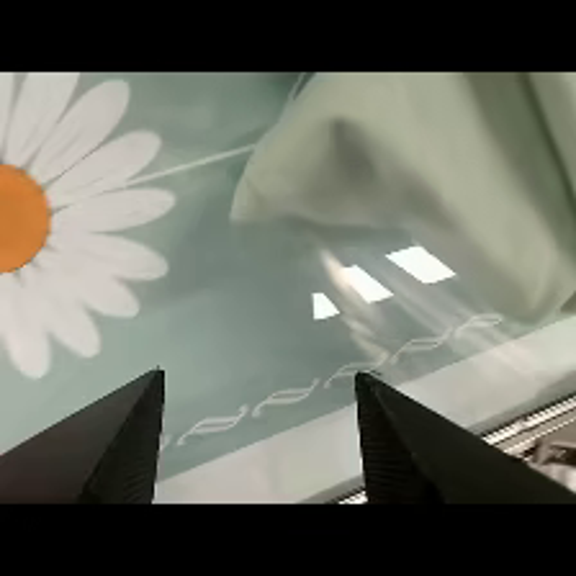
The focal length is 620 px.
Q1. depth from camera for point (333, 402)
[millimetres] No need to be exact. Tell me briefly.
A1. Roughly 292mm from the viewpoint.

Q2. Measure how far point (142, 325) and point (219, 405) are from each other. [millimetres] No need to be exact. Tell me briefly.
A2. 54mm

Q3. How far is point (392, 315) from me, looking through this camera, in millimetres? No need to be exact. Tell me briefly.
A3. It's roughly 283mm from the lens.

Q4. Distance of point (376, 207) relative to point (253, 456), in millimetres? No need to be exact. Tell me briefly.
A4. It comes to 127mm.

Q5. Distance of point (376, 207) from the lens, in millimetres? No need to be exact. Tell me briefly.
A5. Point (376, 207) sits about 255mm away.

Q6. Range to point (142, 325), in millimetres? No need to be exact. Tell me briefly.
A6. The depth is 238mm.

Q7. Range to point (335, 183), in millimetres? No need to be exact. Tell me briefly.
A7. About 244mm from the camera.

Q8. What depth would a depth sensor at the camera report for point (219, 405), in millimetres? No need to be exact. Tell me briefly.
A8. Point (219, 405) sits about 268mm away.

